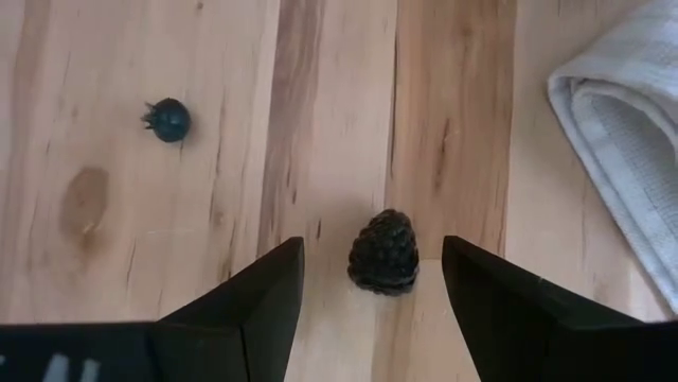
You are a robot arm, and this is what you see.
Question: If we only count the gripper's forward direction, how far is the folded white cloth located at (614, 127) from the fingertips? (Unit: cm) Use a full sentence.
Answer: The along-axis distance from the fingertips to the folded white cloth works out to 1.7 centimetres.

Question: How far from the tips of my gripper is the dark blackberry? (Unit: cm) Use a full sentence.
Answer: Right now, the dark blackberry is 0.4 centimetres from the gripper tips.

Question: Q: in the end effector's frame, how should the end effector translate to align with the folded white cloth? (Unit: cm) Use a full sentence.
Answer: The horizontal and vertical correction to target the folded white cloth is 7.8 centimetres right and 3.6 centimetres up.

